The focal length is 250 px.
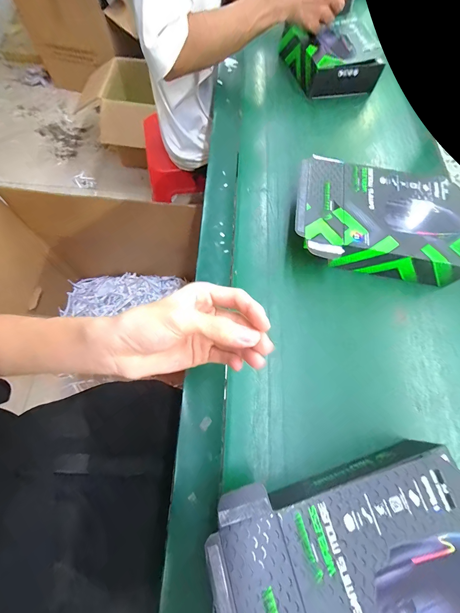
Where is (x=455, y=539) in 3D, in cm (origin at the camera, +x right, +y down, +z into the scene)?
(19.5, 20.1, 22.0)

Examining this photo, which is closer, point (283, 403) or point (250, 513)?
point (250, 513)

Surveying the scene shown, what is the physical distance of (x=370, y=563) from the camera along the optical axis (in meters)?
0.213

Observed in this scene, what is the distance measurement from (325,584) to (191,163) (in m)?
0.856

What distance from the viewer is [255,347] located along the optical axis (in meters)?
0.189

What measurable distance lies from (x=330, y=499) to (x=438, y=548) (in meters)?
0.095

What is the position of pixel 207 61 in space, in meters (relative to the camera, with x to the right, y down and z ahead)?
(-0.045, -0.496, 0.515)

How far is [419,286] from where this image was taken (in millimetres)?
372

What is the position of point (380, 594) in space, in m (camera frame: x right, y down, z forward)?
(0.123, 0.235, 0.207)

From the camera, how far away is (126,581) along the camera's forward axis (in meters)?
0.395

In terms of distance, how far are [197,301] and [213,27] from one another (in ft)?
1.816

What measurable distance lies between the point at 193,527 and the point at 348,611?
0.143 m

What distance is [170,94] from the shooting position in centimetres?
58.6

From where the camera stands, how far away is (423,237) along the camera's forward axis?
348 millimetres

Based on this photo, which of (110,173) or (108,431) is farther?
(110,173)

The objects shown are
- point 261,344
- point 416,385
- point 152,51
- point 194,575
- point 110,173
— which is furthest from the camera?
point 110,173

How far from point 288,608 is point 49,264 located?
2.993ft

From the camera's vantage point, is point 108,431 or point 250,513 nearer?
point 250,513

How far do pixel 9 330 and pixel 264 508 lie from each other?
0.302m

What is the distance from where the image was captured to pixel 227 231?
395mm

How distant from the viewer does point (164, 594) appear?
0.230 m

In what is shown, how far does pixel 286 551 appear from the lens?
0.703 feet

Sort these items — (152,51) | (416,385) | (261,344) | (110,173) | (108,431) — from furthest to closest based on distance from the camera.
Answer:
(110,173) → (152,51) → (108,431) → (416,385) → (261,344)
